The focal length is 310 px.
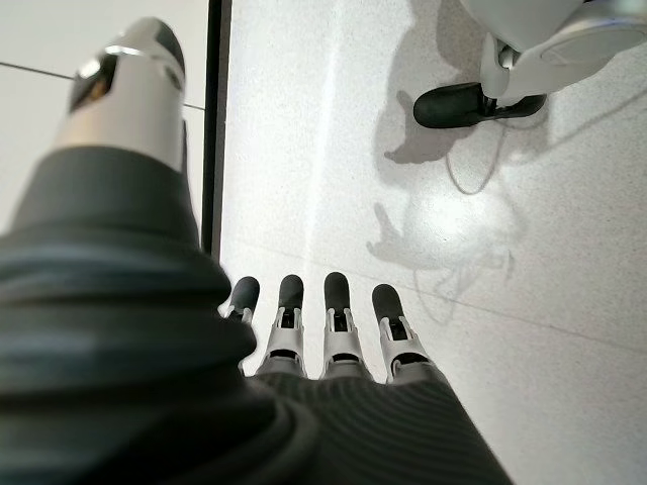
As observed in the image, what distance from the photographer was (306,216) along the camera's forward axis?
27.36 inches

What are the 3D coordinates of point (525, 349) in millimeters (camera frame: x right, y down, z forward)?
(387, 216, 570)

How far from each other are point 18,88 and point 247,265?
504 millimetres

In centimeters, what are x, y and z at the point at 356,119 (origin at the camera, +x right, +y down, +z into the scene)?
(10.6, -20.5, 62.6)

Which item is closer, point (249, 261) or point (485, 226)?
point (485, 226)

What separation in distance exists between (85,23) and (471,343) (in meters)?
0.791

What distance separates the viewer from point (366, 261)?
0.653m

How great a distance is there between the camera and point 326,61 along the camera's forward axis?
63.6 cm

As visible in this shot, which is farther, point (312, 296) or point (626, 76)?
point (312, 296)

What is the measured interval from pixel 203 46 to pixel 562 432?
3.123 feet

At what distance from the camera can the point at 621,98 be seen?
1.549 feet

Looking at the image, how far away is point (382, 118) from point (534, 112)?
229mm

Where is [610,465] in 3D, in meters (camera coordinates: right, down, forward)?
(0.520, 0.406, 0.549)

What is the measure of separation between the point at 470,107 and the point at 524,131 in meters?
0.104

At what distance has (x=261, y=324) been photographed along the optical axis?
77.4cm

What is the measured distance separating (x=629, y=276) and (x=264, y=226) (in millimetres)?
637

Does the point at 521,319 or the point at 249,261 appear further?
the point at 249,261

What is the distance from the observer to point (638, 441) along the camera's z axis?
53.0 centimetres

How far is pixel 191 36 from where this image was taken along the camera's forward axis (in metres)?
0.595

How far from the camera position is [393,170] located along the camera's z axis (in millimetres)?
608

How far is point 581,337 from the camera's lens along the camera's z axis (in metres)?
0.536
